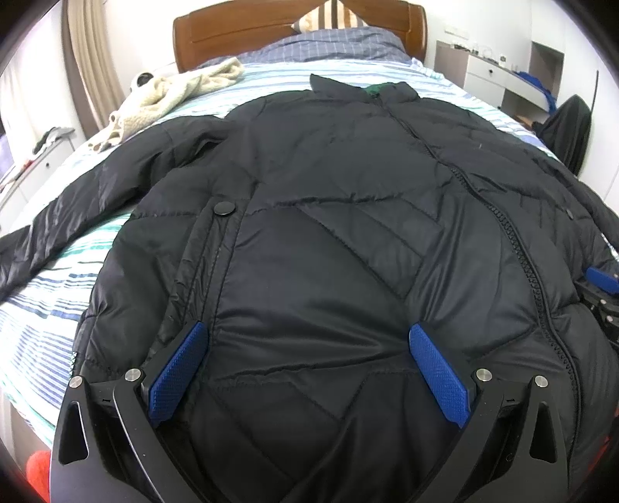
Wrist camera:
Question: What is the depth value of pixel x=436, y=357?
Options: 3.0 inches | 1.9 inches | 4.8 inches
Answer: 3.0 inches

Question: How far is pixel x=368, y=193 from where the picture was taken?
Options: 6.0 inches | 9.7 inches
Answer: 6.0 inches

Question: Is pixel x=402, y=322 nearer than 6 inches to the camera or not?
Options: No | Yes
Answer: Yes

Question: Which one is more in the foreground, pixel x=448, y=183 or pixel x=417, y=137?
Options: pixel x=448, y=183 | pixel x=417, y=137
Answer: pixel x=448, y=183

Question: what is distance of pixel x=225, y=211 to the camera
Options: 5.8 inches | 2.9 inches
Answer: 5.8 inches

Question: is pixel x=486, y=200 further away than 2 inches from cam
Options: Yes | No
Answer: Yes

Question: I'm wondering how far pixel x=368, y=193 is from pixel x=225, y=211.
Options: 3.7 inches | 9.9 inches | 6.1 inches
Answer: 3.7 inches

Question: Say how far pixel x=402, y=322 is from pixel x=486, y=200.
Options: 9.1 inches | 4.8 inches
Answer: 4.8 inches

